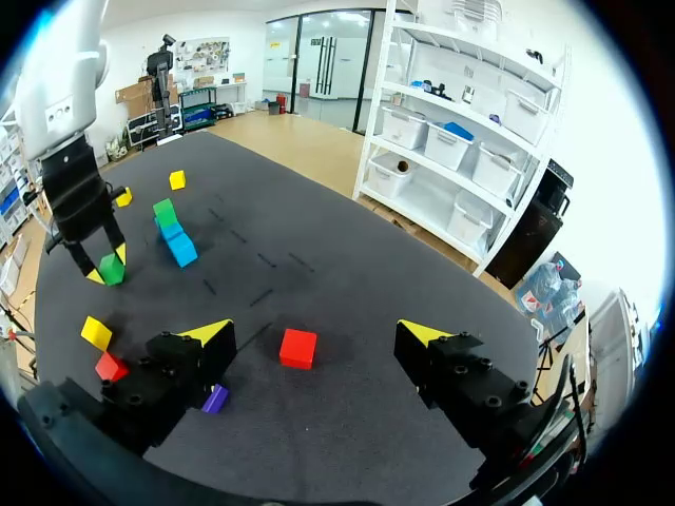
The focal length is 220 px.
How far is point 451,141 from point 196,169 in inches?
48.66

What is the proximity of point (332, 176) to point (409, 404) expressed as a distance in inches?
76.63

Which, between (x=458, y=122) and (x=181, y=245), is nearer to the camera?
(x=181, y=245)

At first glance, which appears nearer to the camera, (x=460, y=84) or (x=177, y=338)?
(x=177, y=338)

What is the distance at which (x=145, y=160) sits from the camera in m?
0.505

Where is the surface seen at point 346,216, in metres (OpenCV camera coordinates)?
(0.039, -0.050, 0.382)

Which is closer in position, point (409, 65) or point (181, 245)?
point (181, 245)

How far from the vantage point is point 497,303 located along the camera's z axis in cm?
27.7

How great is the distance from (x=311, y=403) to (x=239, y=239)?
242mm

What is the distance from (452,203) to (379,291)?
1.660 metres

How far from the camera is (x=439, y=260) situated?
0.330 meters

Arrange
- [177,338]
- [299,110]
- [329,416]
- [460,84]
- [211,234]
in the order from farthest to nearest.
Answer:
[299,110] > [460,84] > [211,234] > [329,416] > [177,338]

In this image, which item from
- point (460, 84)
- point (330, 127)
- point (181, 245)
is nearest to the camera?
point (181, 245)

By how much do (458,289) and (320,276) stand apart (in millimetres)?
212

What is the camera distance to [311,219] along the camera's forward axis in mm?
367

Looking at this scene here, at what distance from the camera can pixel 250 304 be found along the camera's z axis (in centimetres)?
24.6

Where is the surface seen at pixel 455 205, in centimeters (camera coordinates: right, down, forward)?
(81.0, -25.1, 118.9)

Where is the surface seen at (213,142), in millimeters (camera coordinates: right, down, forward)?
(-353, -331, 600)

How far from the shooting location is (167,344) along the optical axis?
0.066 metres

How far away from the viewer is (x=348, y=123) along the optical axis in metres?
2.985

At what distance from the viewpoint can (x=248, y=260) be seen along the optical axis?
0.292m

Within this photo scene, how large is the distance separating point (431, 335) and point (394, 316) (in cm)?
18.2

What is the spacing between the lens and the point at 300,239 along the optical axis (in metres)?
0.331
